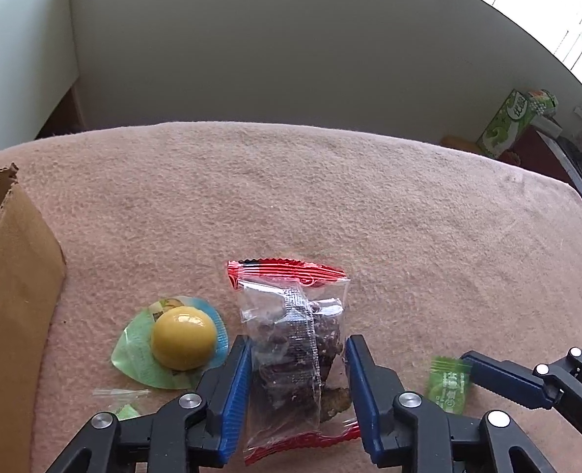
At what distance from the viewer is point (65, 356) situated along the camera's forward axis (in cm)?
10.2

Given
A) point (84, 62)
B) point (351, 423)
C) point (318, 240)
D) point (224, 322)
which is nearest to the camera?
point (351, 423)

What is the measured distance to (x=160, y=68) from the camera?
521mm

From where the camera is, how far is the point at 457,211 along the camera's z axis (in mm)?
207

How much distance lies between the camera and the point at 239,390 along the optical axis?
86 millimetres

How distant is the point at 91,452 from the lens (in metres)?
0.048

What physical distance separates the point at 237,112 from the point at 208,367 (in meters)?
0.650

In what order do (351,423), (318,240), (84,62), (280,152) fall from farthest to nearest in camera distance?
(84,62) > (280,152) > (318,240) > (351,423)

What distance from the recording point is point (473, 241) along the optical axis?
7.64 inches

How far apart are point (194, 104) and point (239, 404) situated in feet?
2.203

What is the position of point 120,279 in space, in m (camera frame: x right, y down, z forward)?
(-0.084, 0.019, 0.130)

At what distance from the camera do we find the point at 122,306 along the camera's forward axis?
0.402ft

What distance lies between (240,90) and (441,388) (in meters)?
0.659

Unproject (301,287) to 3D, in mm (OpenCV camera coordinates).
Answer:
(4, 20, 119)

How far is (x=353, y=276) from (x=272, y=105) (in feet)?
1.990

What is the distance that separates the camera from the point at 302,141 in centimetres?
21.2

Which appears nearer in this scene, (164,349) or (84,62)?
(164,349)

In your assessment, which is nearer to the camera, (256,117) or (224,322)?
(224,322)

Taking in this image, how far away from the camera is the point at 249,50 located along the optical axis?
0.535m

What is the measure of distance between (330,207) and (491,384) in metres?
0.138

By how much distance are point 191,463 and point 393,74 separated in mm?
769

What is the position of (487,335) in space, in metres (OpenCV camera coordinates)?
(0.122, 0.059, 0.151)

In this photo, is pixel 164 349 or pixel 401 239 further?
pixel 401 239
